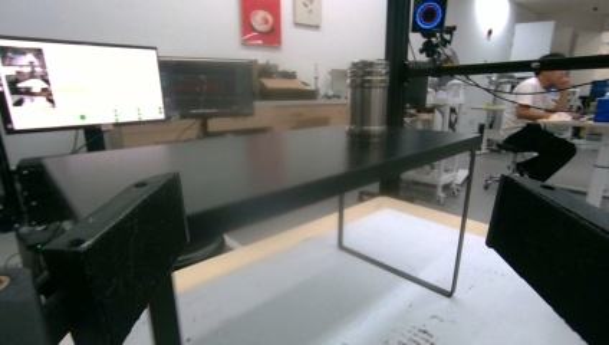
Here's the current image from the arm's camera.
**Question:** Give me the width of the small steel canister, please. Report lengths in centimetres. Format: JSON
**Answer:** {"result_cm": 3.7}

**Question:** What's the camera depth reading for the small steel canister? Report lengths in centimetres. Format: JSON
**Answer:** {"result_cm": 29.6}

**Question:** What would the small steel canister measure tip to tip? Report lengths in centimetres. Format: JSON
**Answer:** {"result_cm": 7.5}

